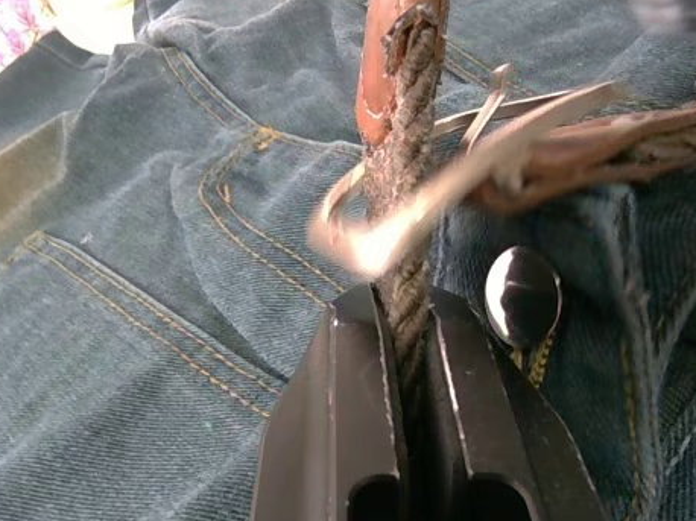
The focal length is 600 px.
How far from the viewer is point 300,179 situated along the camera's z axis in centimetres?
19.1

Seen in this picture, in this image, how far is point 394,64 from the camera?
0.080 metres

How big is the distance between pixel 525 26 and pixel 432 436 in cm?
19.4

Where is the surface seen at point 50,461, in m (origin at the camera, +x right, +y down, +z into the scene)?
(-0.075, 0.051, 0.150)

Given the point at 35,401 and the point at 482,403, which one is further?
the point at 35,401

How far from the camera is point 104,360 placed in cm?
17.3

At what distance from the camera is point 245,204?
19.4 cm

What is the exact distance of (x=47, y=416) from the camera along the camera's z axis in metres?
0.165

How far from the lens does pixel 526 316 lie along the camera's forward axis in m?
0.099

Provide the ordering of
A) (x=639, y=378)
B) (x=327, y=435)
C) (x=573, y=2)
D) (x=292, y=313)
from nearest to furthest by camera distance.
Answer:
(x=327, y=435), (x=639, y=378), (x=292, y=313), (x=573, y=2)

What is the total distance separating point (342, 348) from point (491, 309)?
3.6 centimetres

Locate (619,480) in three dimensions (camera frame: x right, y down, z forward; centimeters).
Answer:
(4.3, 3.5, 9.3)

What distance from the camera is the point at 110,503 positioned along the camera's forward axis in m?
0.138

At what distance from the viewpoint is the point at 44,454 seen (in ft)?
0.496

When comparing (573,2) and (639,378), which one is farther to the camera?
(573,2)

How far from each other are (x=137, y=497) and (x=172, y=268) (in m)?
0.077

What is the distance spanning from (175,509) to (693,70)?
0.151 m

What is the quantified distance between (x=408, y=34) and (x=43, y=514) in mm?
136

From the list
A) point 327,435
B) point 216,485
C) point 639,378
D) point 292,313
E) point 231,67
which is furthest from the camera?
point 231,67

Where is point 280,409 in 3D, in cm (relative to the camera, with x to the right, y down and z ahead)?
(-0.8, 1.7, 6.8)

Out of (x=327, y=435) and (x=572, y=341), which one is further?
(x=572, y=341)

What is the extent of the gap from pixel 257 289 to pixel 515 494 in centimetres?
11.4

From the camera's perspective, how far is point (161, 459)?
0.459 ft
